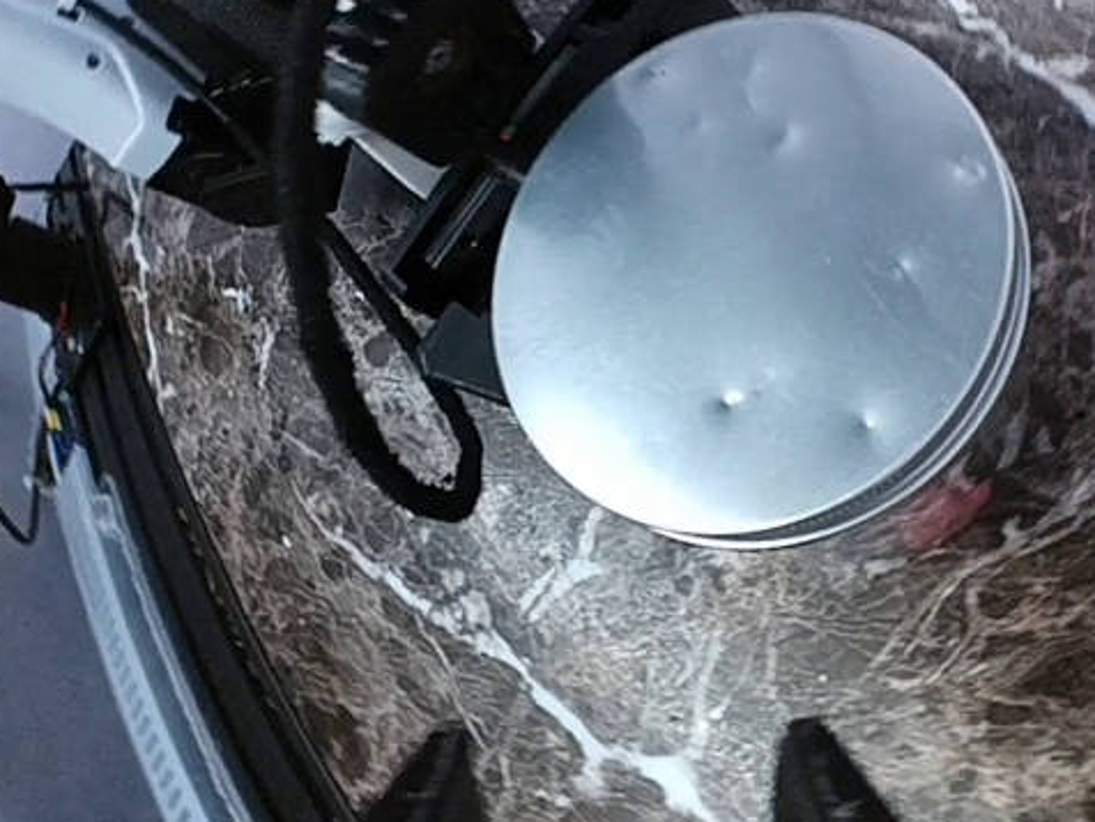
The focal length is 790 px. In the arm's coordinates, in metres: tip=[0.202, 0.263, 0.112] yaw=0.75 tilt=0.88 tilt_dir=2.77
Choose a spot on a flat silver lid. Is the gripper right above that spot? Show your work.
Flat silver lid: at (762, 265)
Spot straight below the gripper: (827, 682)
Gap right in the image ~ 0.020 m (as if seen from straight overhead; perspective puts the point's pixel left of the landing spot)
Gap up in the image ~ 0.068 m
Image right, in the arm's axes = (cos(yaw), sin(yaw)) = (cos(0.75), sin(0.75)) = (0.732, 0.682)
Image up, in the arm's axes = (-sin(yaw), cos(yaw)) = (-0.682, 0.732)
Move = gap right * image right + gap up * image up = 0.020 * (0.732, 0.682) + 0.068 * (-0.682, 0.732) = (-0.032, 0.063) m
New position = tip + move = (0.202, 0.263) + (-0.032, 0.063) = (0.170, 0.326) m
Length of the move = sqrt((-0.032)**2 + 0.063**2) = 0.071 m
Lined up (within 0.02 m)? 0.071 >= 0.02, so no
